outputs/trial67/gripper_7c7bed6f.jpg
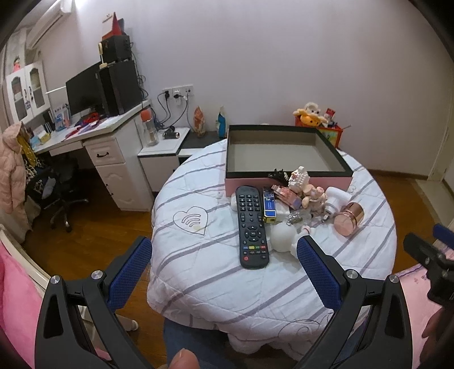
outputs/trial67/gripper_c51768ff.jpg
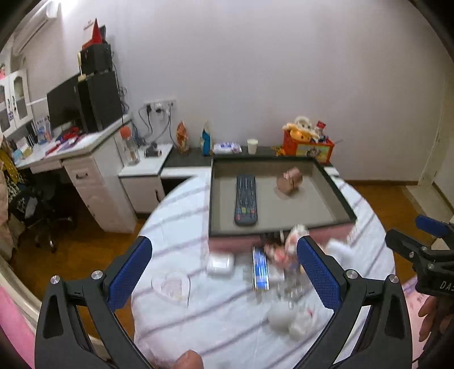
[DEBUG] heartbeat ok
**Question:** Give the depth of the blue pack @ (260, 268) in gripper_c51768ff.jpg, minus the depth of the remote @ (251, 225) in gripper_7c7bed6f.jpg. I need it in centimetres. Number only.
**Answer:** -4.2

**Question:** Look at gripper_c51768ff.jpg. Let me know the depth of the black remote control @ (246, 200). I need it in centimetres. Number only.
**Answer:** 36.8

